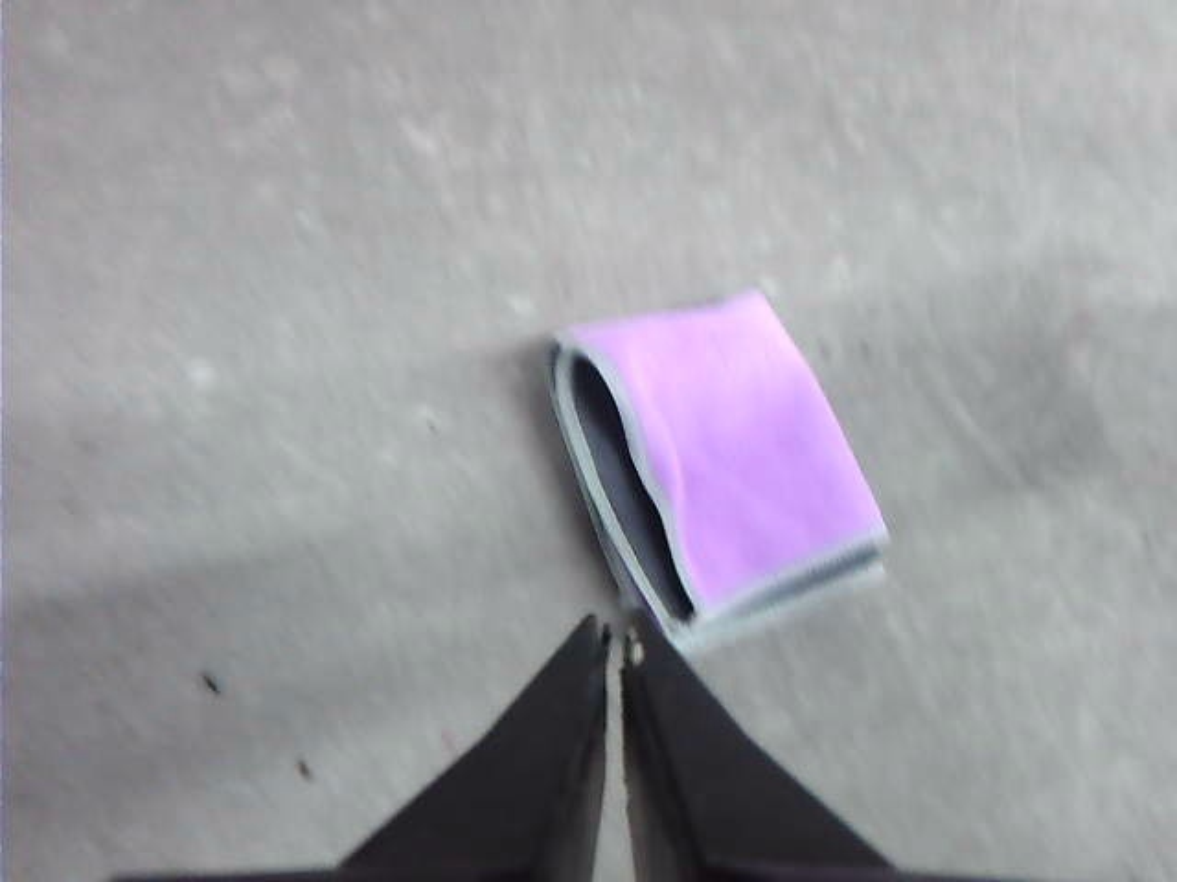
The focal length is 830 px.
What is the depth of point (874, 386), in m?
0.404
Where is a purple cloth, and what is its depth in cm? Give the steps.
Pixel: (749, 473)
Opposite edges: (665, 313), (797, 575)
Size in the image = √((797 - 665)² + (575 - 313)²) = 293 px
True size ≈ 12.3 cm
Distance = focal length · true size / size in the image = 830 · 12.3 / 293 = 34.8 cm
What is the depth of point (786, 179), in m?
0.446
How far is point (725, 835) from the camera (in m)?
0.073
